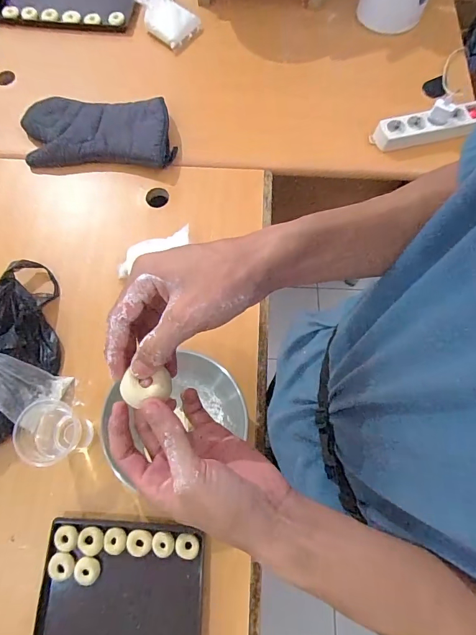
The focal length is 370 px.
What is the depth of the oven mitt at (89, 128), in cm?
82.5
